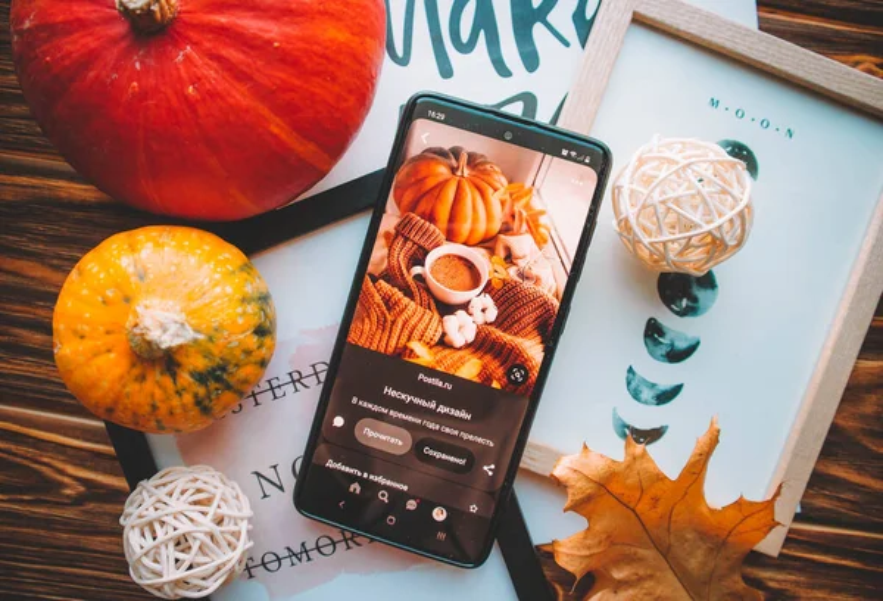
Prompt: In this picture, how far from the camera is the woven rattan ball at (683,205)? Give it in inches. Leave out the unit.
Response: 14.4

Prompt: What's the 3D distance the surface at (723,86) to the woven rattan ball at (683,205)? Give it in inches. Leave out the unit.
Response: 2.6

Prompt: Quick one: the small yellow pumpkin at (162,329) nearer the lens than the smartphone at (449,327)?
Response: yes

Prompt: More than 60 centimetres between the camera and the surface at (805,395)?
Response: no

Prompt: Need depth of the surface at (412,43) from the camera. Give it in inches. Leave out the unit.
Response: 15.8

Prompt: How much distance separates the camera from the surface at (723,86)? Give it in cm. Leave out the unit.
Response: 40.2

